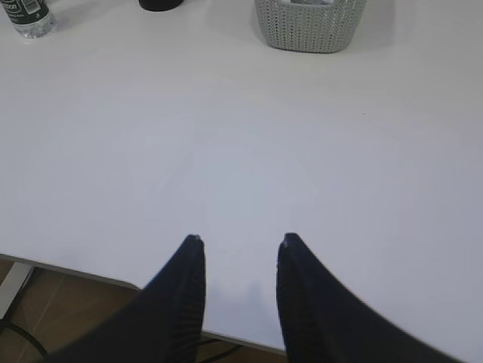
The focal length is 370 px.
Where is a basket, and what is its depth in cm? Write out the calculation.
Pixel: (322, 28)
Edge pixels: (260, 26), (356, 26)
Size in the image = 356 - 260 = 96 px
True size ≈ 12.8 cm
Distance = focal length * true size / size in the image = 370 * 12.8 / 96 = 49.3 cm
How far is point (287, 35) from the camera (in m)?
0.507
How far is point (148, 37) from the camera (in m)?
0.573
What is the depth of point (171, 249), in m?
0.356
